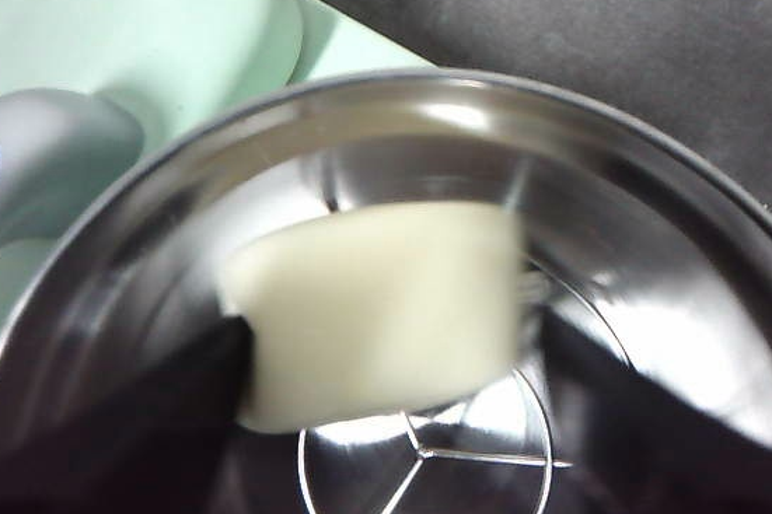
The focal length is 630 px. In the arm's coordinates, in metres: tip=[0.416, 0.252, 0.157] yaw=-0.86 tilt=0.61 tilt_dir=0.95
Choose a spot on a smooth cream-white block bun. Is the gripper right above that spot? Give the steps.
Smooth cream-white block bun: at (376, 308)
Going straight down, the gripper lands at: (398, 330)
Error right in the picture ~ -0.005 m
Error up in the picture ~ 0.004 m
Picture right, in the arm's axes = (cos(yaw), sin(yaw)) = (cos(-0.86), sin(-0.86)) = (0.652, -0.758)
Picture up, in the arm's axes = (-sin(yaw), cos(yaw)) = (0.758, 0.652)
Move = error right * picture right + error up * picture up = -0.005 * (0.652, -0.758) + 0.004 * (0.758, 0.652) = (0.000, 0.006) m
Goal = tip + move = (0.416, 0.252) + (0.000, 0.006) = (0.416, 0.258) m
Distance to move = sqrt(0.000**2 + 0.006**2) = 0.006 m
Lined up (within 0.02 m)? 0.006 < 0.02, so yes
